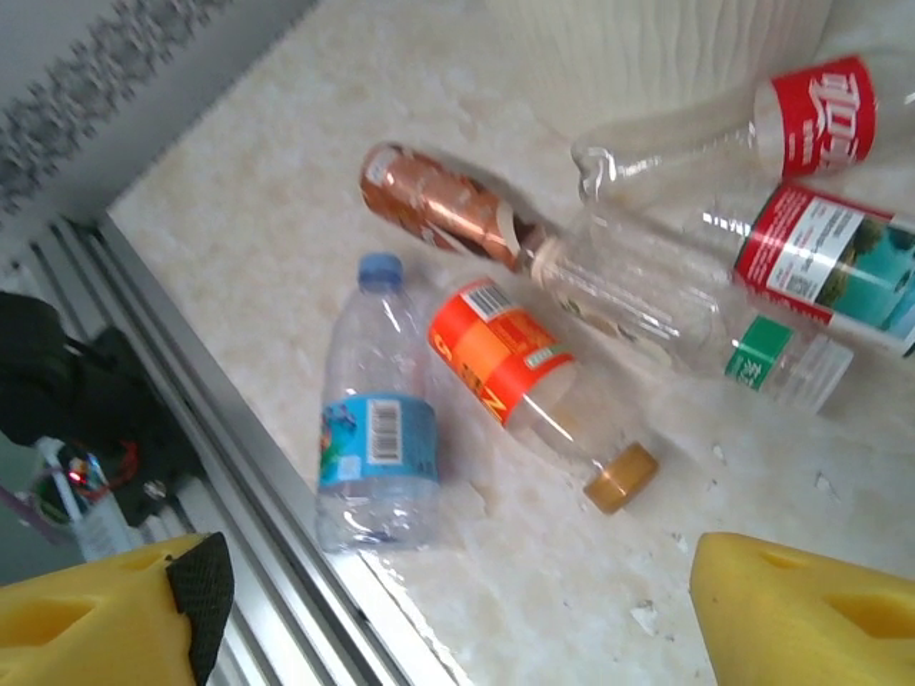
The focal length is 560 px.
<question>sideways move needed to align with the blue-label bottle seen at (x=375, y=430)? Measure in cm.</question>
<answer>4.6 cm left</answer>
<question>would 27 cm of forward travel leave the gripper short of the blue-label bottle seen at (x=375, y=430)</question>
<answer>no</answer>
